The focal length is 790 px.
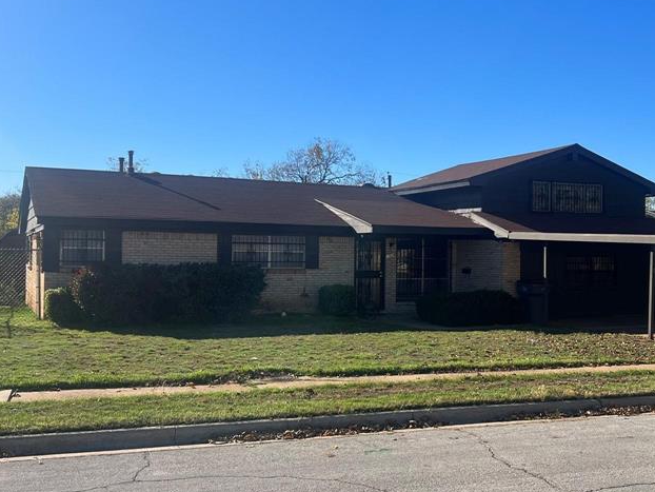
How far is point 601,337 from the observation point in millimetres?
16130

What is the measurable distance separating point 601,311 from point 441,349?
992 cm

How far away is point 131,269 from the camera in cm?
1798

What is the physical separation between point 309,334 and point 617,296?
10580 millimetres

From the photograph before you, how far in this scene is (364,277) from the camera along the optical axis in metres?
21.7

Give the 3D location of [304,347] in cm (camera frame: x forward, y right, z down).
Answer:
(1425, -39, 181)

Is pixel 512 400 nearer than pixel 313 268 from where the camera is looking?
Yes

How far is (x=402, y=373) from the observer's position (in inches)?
449

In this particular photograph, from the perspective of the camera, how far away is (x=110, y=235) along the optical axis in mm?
19511

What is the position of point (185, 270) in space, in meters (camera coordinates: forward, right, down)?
(18.43, -3.20, 0.56)

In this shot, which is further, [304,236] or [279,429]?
[304,236]

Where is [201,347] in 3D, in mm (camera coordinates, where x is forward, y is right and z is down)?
(14302, -2212, 1796)

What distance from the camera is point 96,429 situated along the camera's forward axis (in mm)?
7999

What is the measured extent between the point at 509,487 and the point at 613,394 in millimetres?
4330

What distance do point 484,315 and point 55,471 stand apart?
44.7 ft

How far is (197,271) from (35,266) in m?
6.67

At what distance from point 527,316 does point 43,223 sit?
38.4ft

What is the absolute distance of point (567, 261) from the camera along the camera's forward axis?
2187 cm

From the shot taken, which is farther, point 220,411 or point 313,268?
point 313,268

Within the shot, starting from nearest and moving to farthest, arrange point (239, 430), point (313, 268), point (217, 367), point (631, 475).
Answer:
point (631, 475), point (239, 430), point (217, 367), point (313, 268)

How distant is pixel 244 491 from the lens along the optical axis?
6.08 m

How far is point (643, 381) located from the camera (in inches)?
420

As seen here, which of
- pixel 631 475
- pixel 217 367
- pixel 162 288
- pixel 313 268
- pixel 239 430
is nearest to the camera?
pixel 631 475
